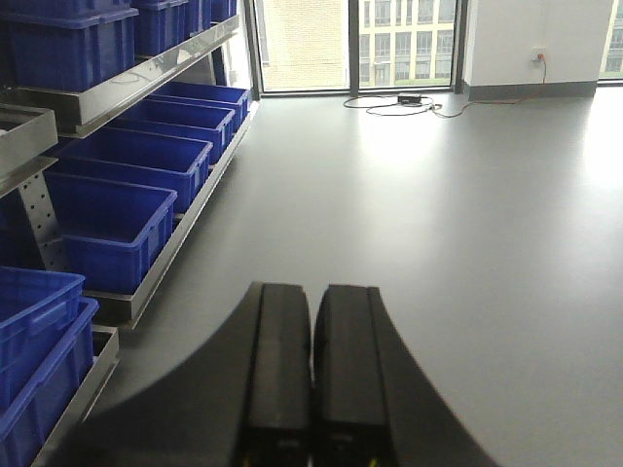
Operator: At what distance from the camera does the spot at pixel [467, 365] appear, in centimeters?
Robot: 129.8 cm.
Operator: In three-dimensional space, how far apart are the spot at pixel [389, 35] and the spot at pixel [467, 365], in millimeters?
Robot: 2998 mm.
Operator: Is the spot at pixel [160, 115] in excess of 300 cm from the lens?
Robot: No.
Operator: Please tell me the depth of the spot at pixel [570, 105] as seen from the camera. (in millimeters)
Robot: 3311 mm.
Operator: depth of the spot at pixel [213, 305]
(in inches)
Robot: 62.4 in.
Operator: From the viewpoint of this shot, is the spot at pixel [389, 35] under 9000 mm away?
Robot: Yes.
